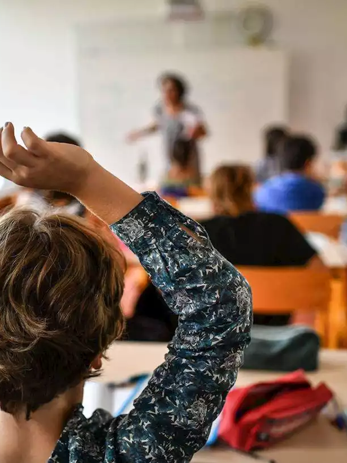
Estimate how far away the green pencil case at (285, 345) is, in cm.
144.8
